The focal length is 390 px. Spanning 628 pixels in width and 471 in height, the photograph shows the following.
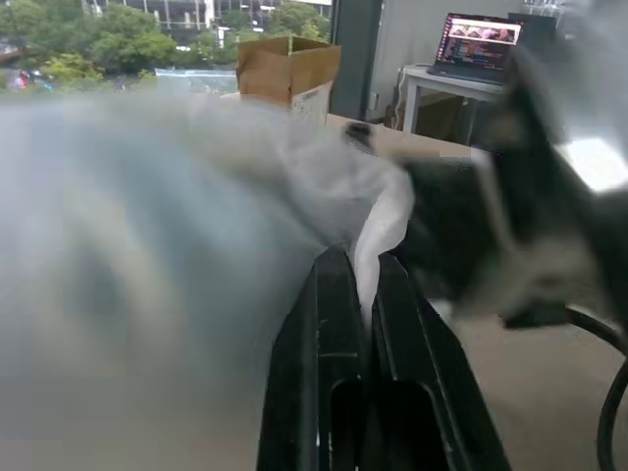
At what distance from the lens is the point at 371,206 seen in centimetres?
9.1

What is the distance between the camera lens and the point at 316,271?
76mm

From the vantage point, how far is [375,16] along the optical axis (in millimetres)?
960

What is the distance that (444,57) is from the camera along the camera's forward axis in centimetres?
113.8

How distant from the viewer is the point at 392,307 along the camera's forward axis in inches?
2.65

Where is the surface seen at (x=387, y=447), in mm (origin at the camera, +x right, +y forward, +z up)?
(11, 60, -33)

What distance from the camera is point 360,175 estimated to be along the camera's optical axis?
3.76 inches

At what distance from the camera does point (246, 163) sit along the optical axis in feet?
0.32

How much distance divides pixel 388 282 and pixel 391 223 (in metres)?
0.01

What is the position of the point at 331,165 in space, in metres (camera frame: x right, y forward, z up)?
(0.004, 0.099, 0.019)

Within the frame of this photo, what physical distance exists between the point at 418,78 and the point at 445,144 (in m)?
0.47

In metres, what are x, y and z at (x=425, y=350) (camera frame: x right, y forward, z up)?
(0.018, 0.061, -0.018)

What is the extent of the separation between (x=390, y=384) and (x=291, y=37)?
0.57 metres

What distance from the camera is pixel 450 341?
6.5cm

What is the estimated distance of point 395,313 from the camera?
66 millimetres
